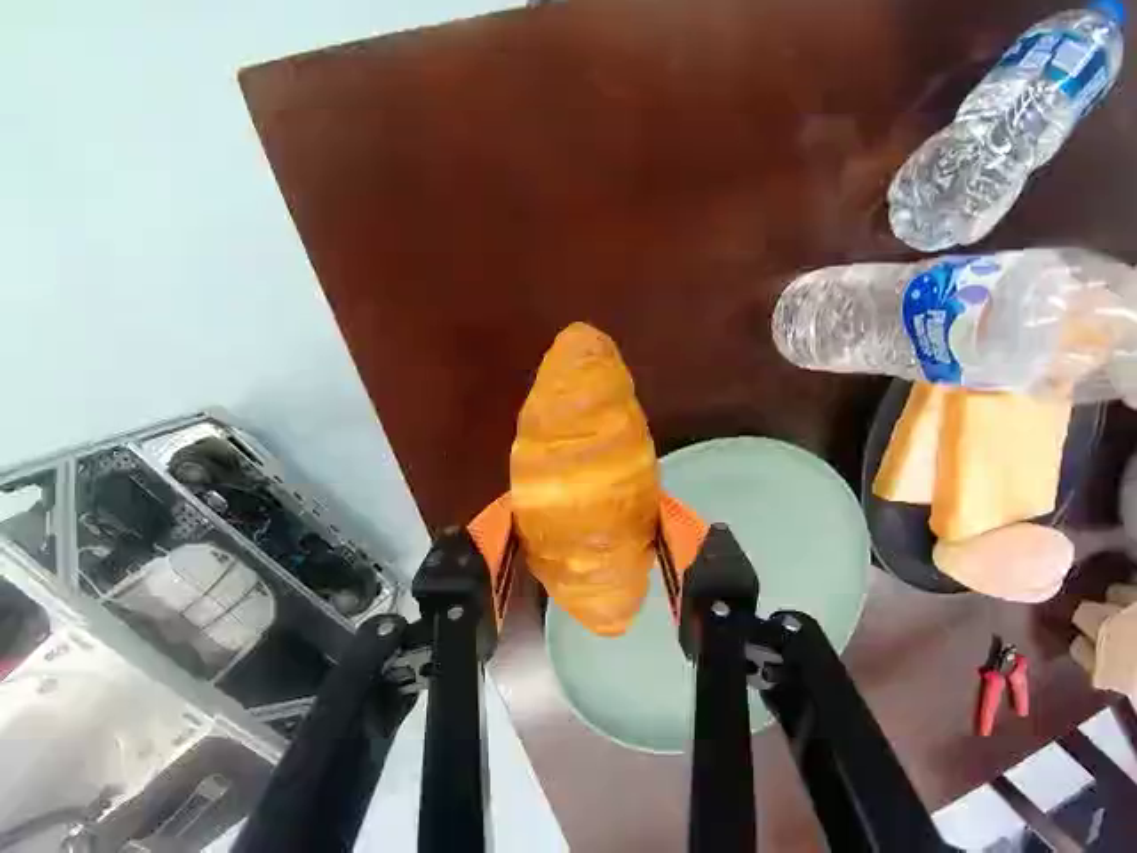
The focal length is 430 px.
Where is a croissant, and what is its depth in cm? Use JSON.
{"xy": [581, 461], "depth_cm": 16.0}
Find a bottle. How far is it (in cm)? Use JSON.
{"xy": [965, 176], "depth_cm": 23.9}
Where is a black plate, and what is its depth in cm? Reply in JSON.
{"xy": [898, 525], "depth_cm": 35.1}
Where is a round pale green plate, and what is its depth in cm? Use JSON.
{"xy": [791, 510], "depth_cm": 32.0}
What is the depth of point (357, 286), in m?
0.234
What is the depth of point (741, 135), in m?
0.259
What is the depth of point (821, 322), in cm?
24.9
